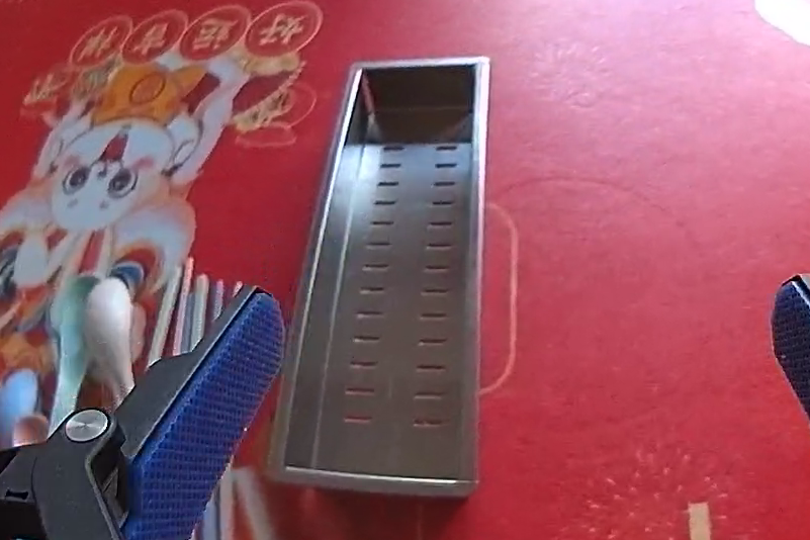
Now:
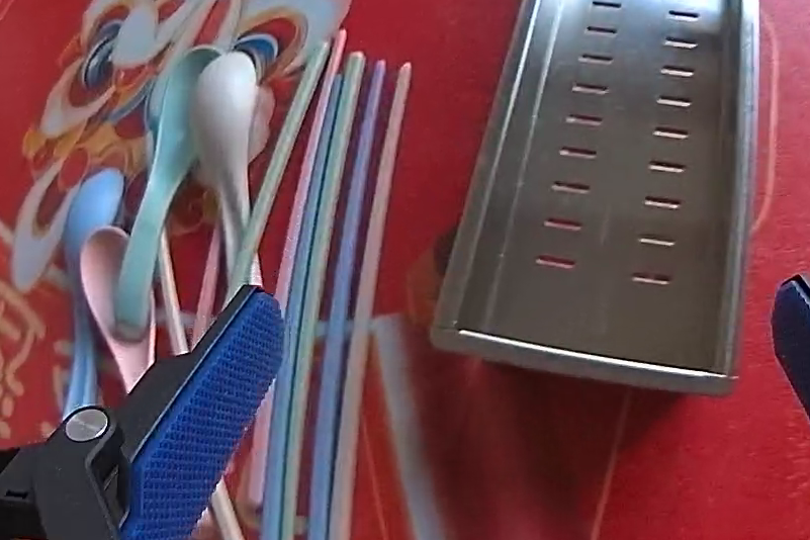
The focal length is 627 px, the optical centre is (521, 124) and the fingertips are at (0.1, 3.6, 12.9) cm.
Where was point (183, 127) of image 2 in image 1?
[79, 337]
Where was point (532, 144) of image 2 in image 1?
[333, 336]
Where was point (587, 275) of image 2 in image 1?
[380, 425]
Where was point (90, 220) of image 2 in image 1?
[14, 409]
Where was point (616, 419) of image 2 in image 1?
[415, 526]
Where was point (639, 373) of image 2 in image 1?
[425, 486]
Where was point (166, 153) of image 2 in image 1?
[69, 357]
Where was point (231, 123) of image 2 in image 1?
[115, 334]
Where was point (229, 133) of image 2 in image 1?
[114, 341]
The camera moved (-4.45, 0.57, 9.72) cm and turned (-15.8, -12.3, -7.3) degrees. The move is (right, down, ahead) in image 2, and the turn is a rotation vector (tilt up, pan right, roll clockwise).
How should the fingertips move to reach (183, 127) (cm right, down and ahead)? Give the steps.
Match in image 1: (79, 337)
Lens distortion: too large to triangulate
Depth by eye ≈ 27.8 cm
Right of the camera ≈ -16.7 cm
Down from the camera ≈ 0.2 cm
Offset = (right, down, depth) - fingertips = (-16.7, 0.2, 27.8) - (0.1, 3.6, 12.9) = (-16.8, -3.4, 14.9) cm
Between the fingers? no
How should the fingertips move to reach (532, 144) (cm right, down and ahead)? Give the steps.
Match in image 1: (333, 336)
Lens distortion: too large to triangulate
Depth by eye ≈ 26.4 cm
Right of the camera = (x - centre x) × depth / focal length = (532 - 521) × 26.4 / 627 = 0.5 cm
Down from the camera = (y - centre y) × depth / focal length = (144 - 124) × 26.4 / 627 = 0.8 cm
Offset = (right, down, depth) - fingertips = (0.5, 0.8, 26.4) - (0.1, 3.6, 12.9) = (0.4, -2.8, 13.5) cm
Between the fingers? no
